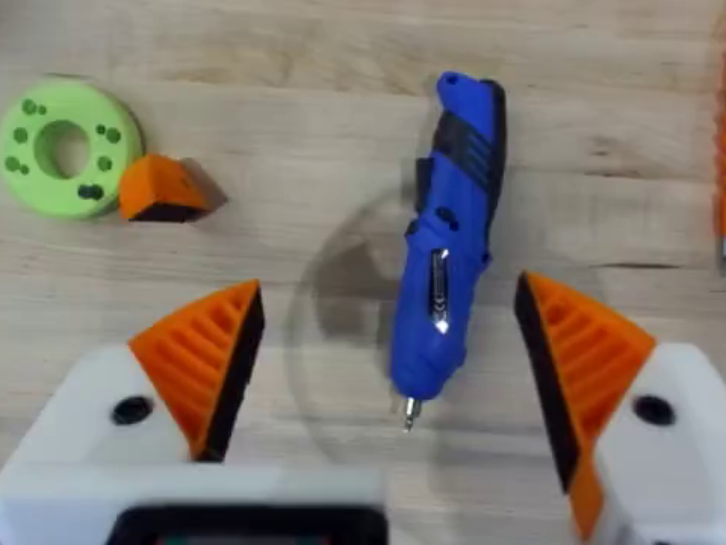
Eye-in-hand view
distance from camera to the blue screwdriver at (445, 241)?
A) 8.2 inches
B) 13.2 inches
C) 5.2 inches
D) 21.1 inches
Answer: B)
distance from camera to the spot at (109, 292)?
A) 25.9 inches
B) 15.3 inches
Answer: B)
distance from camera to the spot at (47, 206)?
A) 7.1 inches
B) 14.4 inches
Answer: B)
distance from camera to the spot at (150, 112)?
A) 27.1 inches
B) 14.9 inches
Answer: B)
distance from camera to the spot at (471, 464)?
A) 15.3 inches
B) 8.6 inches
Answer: A)
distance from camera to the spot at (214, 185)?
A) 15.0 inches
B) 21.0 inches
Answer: A)
